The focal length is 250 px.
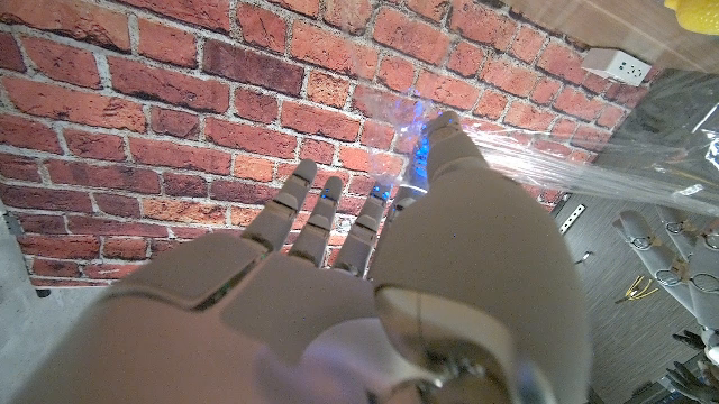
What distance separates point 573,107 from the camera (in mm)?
742

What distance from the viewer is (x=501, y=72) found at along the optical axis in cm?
62.8

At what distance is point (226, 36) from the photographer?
1.503 ft

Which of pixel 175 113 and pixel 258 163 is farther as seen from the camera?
pixel 258 163

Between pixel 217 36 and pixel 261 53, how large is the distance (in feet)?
0.245

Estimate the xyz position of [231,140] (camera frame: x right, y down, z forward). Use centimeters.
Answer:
(-29.5, -14.4, 55.7)

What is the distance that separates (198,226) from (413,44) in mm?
668

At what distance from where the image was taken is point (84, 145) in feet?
1.620

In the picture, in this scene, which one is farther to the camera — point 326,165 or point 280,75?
point 326,165

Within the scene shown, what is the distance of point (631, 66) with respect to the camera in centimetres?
61.0

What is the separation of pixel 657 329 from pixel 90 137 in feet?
8.330

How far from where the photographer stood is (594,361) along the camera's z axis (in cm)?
171.3

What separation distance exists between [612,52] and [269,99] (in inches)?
31.72

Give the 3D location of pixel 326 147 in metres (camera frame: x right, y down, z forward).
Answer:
(-0.094, -0.144, 0.618)

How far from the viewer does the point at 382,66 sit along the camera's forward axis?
1.804 feet

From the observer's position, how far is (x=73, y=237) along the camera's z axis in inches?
23.51

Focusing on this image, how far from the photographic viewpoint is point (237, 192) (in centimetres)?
62.8

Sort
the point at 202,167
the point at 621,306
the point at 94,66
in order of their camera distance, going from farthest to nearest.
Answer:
1. the point at 621,306
2. the point at 202,167
3. the point at 94,66

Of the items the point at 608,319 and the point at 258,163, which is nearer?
the point at 258,163

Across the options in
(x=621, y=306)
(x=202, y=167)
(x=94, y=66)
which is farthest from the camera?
(x=621, y=306)

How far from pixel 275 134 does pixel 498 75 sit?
0.565 m

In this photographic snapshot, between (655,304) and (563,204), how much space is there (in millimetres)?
722

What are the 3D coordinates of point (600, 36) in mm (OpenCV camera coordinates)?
(522, -356, 552)
